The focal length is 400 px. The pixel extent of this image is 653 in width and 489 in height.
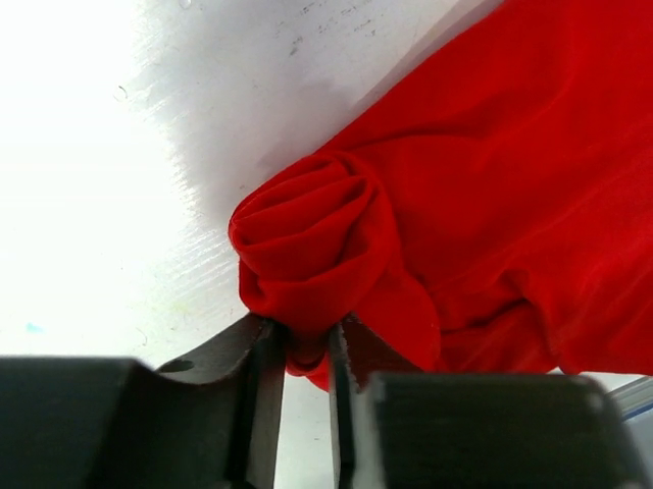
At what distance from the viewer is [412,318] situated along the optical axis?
16.6 centimetres

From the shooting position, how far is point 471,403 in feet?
0.106

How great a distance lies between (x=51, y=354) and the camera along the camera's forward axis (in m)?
0.168

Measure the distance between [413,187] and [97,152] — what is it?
0.103m

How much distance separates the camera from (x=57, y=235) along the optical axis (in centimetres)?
13.3

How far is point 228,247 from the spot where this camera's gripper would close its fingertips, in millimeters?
36

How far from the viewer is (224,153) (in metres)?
0.128

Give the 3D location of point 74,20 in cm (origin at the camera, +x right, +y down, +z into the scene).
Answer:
(-6.1, -5.6, 9.7)

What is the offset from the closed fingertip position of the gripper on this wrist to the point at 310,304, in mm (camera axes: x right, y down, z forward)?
(2, -1, -30)

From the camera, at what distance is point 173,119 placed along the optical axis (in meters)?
0.118

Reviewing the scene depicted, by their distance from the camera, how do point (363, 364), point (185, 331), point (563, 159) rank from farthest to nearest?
point (185, 331) → point (563, 159) → point (363, 364)

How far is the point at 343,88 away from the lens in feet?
0.405

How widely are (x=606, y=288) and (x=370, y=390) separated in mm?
222

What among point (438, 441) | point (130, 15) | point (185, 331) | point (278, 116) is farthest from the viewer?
point (185, 331)

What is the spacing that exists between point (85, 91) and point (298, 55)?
2.34 inches

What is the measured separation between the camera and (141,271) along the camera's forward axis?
151 millimetres

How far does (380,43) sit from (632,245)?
0.161 metres

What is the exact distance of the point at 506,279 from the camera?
0.188 metres

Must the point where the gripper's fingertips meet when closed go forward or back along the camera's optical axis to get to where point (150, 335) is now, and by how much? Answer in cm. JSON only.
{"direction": "forward", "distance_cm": 2.5}

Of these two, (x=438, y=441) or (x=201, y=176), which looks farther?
(x=201, y=176)

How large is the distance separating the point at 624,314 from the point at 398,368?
205 millimetres

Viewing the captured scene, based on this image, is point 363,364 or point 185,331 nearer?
point 363,364

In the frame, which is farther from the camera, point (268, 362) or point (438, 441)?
point (268, 362)

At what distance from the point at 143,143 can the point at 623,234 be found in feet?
0.677

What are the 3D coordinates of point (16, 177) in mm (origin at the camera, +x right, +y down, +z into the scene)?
(-92, -21, 118)

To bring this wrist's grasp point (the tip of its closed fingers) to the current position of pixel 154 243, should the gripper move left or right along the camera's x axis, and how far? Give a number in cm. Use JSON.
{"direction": "left", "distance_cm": 5.6}

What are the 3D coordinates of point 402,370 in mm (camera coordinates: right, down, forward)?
(15, 24, 77)
